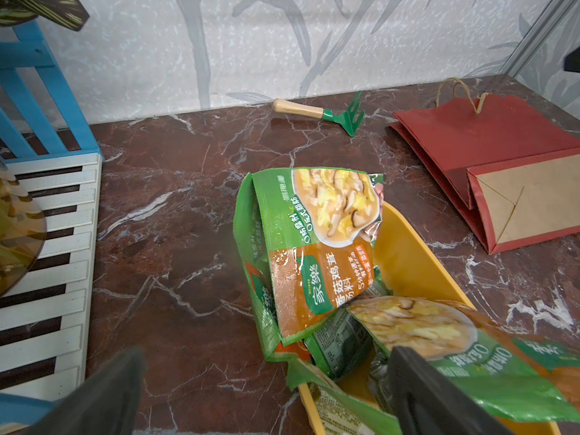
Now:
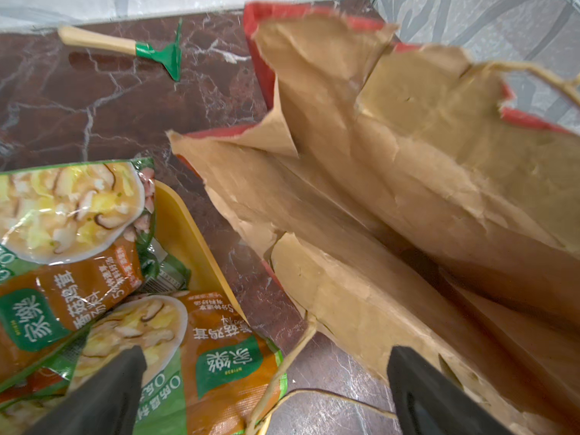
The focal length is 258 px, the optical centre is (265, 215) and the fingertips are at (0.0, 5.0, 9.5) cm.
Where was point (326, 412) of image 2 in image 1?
out of view
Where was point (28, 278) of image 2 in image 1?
[315, 249]
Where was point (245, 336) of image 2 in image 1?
[541, 338]
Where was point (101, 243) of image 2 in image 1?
[349, 238]
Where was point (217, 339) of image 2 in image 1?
[510, 332]
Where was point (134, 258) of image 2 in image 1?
[370, 258]
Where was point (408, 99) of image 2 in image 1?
out of view
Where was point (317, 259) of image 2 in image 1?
out of view
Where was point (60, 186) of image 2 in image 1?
[337, 182]
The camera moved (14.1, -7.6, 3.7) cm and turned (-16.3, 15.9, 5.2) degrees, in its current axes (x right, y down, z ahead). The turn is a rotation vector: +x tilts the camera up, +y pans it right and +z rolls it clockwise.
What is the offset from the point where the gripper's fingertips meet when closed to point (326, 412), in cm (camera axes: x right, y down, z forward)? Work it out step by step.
Match in image 1: out of view, so can't triangulate
Estimated depth ≈ 27.8 cm
Right of the camera ≈ 6.6 cm
Down from the camera ≈ 19.9 cm
Offset = (right, down, depth) − fingertips = (6.6, 19.9, 27.8) − (0.0, 5.0, 9.5) = (6.6, 14.9, 18.3) cm
Would closing now pinch that exact spot? no
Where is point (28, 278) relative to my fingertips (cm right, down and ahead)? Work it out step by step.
Match in image 1: (315, 249)
Lens distortion: small
Without the rotation = (315, 249) rotated by (16.3, -15.9, -5.2) degrees = (242, 173)
Parallax in x = 242 − 28 = 214 px
Pixels from centre = 242 − 265 = -23 px
Depth = (focal length × move right − pixels from centre × move ahead) ÷ parallax = (258 × 14.1 − (-23) × 3.7) ÷ 214 = (3637.8 − (-85.1)) ÷ 214 = 3722.9 ÷ 214 = 17.4 cm
Right of the camera ≈ -16.0 cm
Down from the camera ≈ 4.0 cm
Offset = (right, down, depth) − fingertips = (-16.0, 4.0, 17.4) − (0.0, 5.0, 9.5) = (-16.0, -1.0, 7.9) cm
Would closing now pinch that exact spot? no
